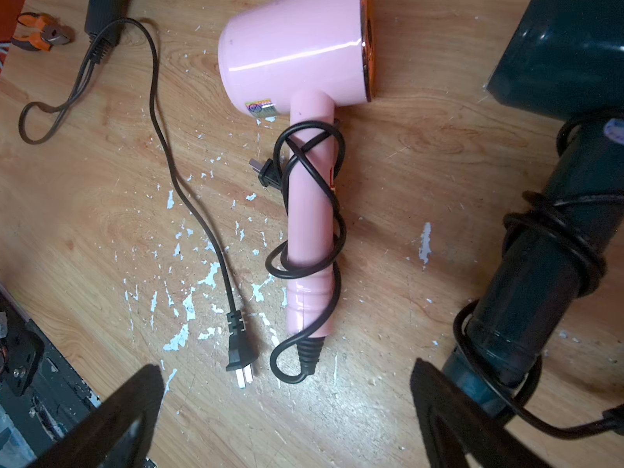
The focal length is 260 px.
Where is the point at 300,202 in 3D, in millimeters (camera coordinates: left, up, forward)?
(9, 21, 188)

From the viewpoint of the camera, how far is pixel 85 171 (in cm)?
32.3

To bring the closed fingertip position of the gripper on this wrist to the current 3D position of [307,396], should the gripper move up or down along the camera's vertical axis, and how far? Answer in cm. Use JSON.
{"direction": "down", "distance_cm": 7.6}

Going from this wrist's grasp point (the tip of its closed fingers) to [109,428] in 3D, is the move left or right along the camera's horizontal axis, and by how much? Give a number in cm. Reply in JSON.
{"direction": "left", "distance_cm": 4.5}

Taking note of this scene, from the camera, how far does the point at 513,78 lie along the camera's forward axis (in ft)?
0.525

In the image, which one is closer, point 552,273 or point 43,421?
point 552,273

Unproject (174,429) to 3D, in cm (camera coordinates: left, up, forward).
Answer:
(13.7, -18.0, 25.1)

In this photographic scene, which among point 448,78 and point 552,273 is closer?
point 552,273

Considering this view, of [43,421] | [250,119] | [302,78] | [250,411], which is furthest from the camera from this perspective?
[43,421]

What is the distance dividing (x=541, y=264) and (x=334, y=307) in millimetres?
116

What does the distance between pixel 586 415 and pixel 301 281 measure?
0.184m

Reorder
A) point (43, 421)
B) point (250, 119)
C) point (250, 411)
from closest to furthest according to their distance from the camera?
point (250, 411)
point (250, 119)
point (43, 421)

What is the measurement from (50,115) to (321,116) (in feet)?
1.468

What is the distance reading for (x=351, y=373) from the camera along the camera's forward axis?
0.694 ft

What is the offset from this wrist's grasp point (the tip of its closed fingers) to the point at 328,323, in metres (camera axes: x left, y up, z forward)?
(-0.019, -0.009, 0.089)

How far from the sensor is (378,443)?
0.202 meters

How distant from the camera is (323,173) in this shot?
18.4 centimetres

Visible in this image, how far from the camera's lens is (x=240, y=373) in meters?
0.229

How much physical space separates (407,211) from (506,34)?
13.7 centimetres

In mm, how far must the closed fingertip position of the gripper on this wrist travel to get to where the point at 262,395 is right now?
162

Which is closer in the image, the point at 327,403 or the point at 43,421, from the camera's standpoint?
the point at 327,403

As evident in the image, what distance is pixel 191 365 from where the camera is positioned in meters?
0.252

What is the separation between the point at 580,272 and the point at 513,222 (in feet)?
0.117

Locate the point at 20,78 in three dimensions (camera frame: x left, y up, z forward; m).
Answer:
(0.493, 0.245, 0.391)

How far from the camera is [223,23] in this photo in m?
0.278

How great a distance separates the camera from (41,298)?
326 millimetres

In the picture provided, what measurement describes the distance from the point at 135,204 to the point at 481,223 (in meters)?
0.342
